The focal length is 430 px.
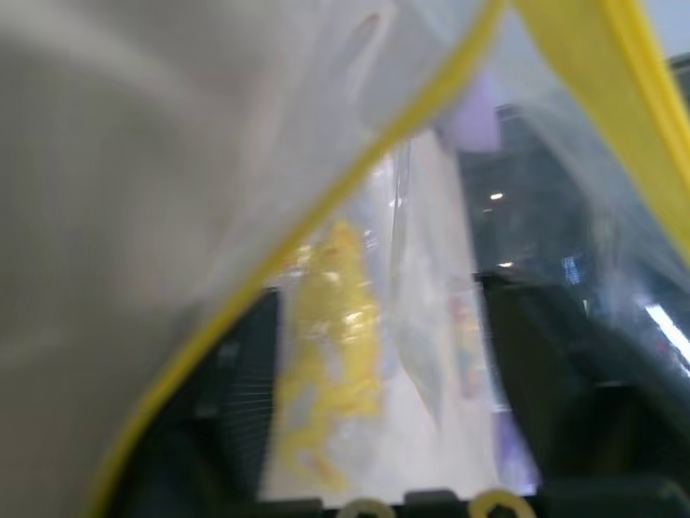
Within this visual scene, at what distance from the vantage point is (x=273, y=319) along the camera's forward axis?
0.090 m

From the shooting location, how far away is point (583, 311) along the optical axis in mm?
72

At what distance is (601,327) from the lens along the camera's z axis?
0.068 meters

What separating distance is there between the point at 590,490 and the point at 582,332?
2.4 cm

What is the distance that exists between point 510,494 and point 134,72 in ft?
0.379

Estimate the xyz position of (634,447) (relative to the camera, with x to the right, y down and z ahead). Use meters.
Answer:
(0.043, 0.027, 0.061)

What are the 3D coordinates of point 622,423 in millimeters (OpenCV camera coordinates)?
(41, 24, 61)

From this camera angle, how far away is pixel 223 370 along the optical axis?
2.74 inches

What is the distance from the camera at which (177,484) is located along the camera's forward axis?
66 mm

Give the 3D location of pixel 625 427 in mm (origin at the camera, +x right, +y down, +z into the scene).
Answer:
(41, 24, 61)

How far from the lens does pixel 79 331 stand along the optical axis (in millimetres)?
87

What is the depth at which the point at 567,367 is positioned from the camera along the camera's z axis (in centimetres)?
6.5

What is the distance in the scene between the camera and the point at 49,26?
9.1 centimetres

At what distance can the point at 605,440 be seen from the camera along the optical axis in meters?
0.064
